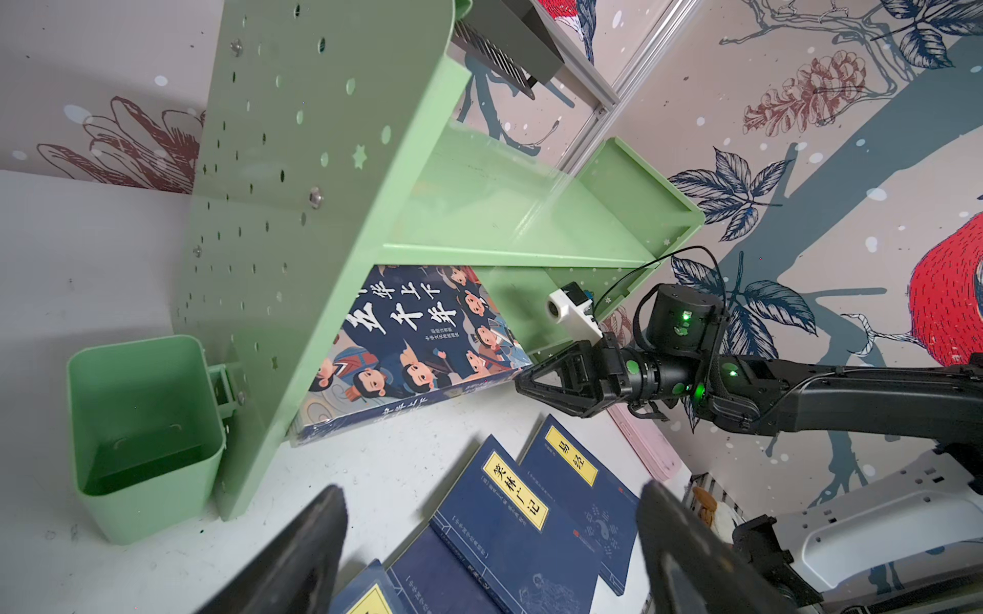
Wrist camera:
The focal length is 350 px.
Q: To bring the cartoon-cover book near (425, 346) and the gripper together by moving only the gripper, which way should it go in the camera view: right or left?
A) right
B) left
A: B
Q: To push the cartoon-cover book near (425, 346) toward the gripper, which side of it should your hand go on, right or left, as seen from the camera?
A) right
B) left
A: B
